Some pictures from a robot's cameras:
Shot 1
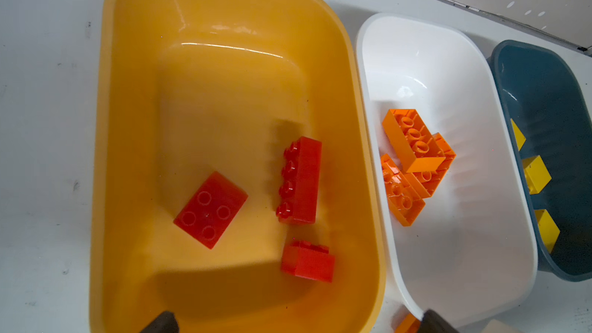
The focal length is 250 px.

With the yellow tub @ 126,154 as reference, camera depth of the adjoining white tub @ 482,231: farther.
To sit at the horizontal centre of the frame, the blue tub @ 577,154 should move left.
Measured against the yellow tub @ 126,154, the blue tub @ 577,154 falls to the right in the image.
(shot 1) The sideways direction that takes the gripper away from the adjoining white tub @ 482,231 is left.
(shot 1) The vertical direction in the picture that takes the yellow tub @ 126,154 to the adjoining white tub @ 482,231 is down.
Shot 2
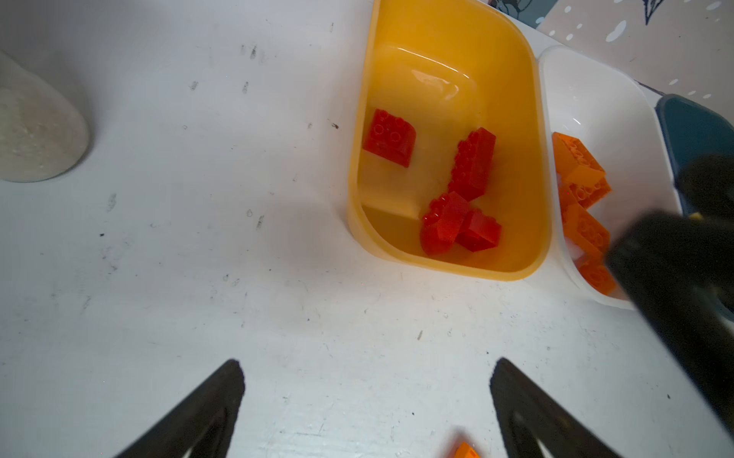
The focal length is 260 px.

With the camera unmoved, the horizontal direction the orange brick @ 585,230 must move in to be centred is left.
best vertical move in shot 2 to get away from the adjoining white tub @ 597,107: down
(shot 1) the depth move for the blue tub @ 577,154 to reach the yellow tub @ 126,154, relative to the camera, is closer
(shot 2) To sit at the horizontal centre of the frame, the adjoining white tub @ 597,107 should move left.
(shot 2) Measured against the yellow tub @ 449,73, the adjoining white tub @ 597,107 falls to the right in the image.
